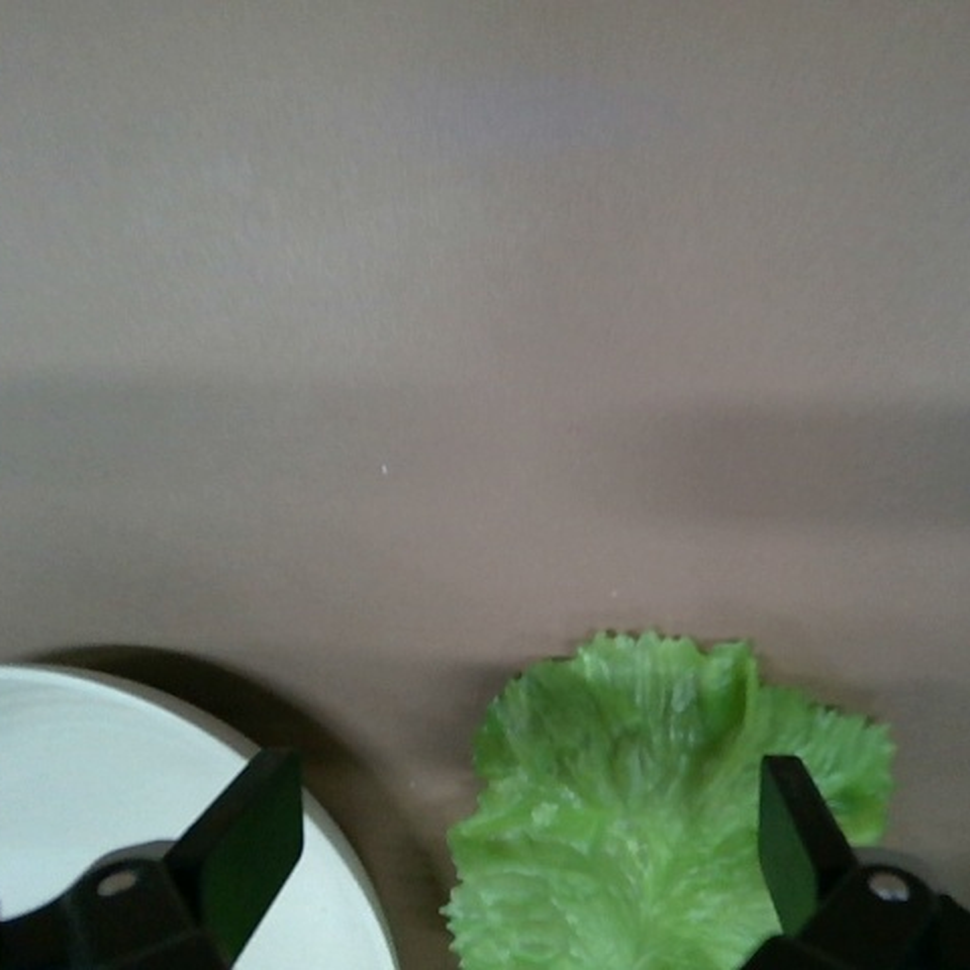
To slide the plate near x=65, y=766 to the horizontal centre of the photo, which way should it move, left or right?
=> Right.
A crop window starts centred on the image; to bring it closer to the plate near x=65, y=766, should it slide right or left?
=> Left.
